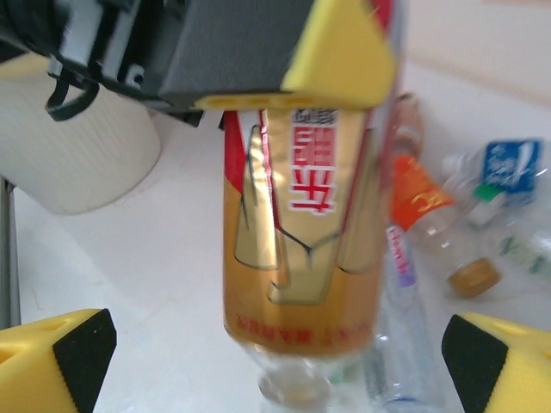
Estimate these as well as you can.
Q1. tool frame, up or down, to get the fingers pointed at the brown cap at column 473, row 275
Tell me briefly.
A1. Shift down.

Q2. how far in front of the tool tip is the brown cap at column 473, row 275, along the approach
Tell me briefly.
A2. The brown cap at column 473, row 275 is 158 millimeters ahead.

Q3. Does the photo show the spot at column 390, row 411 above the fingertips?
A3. No.

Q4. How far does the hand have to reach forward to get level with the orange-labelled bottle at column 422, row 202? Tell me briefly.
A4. Something like 218 millimeters.

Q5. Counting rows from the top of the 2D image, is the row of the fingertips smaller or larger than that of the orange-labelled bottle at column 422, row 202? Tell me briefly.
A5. The row number is larger for the fingertips.

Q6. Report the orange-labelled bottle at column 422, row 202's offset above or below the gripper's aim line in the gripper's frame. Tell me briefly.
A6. It's 68 millimeters down.

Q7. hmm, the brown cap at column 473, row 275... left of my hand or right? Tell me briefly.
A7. From what I can see, right.

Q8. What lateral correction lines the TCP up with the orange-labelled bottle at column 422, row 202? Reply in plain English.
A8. Roughly 137 millimeters right for the orange-labelled bottle at column 422, row 202.

